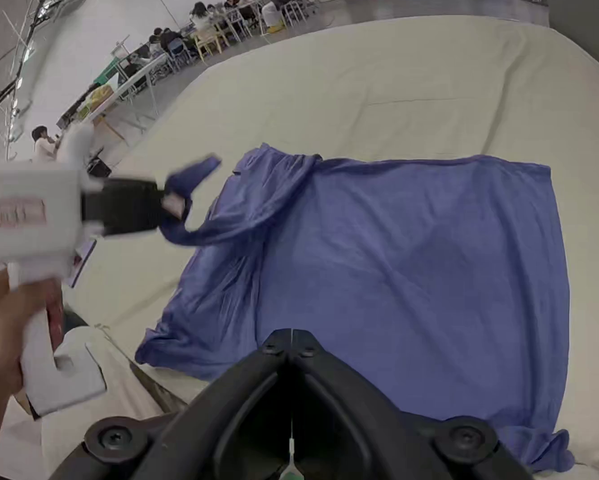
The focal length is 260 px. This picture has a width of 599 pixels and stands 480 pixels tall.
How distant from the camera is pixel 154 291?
0.405 metres

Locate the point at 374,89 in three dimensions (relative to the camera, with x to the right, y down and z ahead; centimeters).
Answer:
(17.6, -34.6, 50.8)

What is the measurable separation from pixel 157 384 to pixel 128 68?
29.716 feet

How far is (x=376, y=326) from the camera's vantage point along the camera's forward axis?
0.851ft

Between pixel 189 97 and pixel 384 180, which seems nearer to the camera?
pixel 384 180

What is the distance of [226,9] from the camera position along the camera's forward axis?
150.44 inches

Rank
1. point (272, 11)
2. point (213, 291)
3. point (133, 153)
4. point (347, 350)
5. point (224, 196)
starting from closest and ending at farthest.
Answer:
point (347, 350), point (213, 291), point (224, 196), point (133, 153), point (272, 11)

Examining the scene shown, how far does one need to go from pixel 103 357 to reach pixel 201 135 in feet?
2.072

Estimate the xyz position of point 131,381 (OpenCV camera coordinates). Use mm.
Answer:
(-282, 246, 331)

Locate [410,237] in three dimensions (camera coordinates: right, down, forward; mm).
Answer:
(137, -2, 297)

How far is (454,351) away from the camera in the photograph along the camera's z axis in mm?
215

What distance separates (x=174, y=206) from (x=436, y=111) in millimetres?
472

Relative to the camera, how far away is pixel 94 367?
34.8 centimetres

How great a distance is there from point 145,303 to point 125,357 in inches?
4.33

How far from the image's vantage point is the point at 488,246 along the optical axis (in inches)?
9.94

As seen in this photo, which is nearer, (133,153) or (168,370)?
(168,370)

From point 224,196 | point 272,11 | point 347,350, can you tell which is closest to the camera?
point 347,350

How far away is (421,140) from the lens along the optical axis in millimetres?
378

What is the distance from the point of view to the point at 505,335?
0.198 metres

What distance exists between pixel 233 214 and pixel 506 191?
0.413 metres

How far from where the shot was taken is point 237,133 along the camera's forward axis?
1.985ft

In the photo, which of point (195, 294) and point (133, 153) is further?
point (133, 153)

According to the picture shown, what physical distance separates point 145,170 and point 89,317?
505mm
